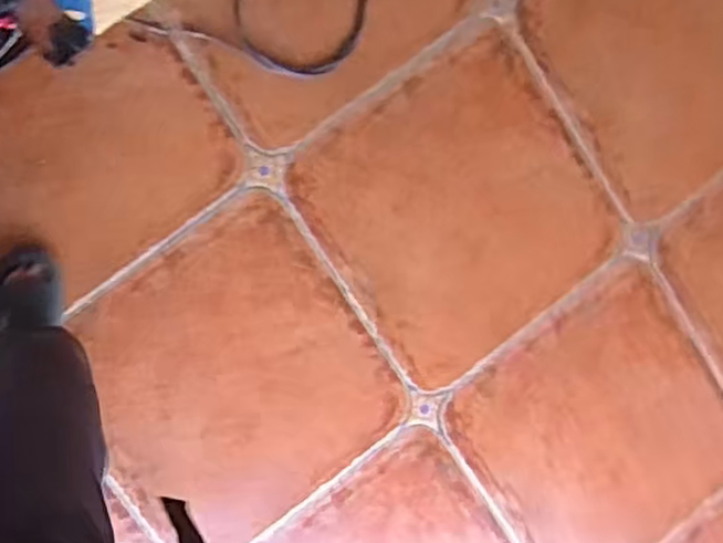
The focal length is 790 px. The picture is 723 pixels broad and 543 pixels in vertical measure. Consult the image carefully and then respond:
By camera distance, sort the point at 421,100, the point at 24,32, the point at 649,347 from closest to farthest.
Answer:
the point at 24,32 → the point at 421,100 → the point at 649,347

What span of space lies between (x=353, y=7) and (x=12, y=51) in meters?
0.516

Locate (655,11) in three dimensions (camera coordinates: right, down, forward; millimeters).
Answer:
(450, -416, 1423)

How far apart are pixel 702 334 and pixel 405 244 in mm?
574

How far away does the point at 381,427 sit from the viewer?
1.335m

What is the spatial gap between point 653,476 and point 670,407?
0.126 m

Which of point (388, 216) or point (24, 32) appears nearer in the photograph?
point (24, 32)

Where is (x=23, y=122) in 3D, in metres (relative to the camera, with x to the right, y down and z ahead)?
(-0.492, -0.220, 1.080)

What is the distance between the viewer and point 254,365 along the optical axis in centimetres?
124.8

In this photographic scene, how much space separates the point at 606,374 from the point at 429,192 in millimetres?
455

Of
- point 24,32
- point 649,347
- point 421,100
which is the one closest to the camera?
point 24,32

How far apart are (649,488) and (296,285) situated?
29.61 inches

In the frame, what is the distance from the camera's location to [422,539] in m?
1.373

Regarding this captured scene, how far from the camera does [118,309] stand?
3.835 ft

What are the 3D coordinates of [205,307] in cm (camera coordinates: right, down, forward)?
(-25.0, 5.8, 121.7)

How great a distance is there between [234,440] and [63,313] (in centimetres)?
34.5

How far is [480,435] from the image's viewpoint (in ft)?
4.617

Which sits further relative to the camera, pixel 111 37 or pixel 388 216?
pixel 388 216

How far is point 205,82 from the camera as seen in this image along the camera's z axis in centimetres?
120.7

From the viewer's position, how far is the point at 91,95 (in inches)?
43.70

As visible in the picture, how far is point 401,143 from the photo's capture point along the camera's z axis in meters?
1.325

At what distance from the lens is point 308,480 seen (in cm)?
128.6

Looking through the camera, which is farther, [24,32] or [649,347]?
[649,347]
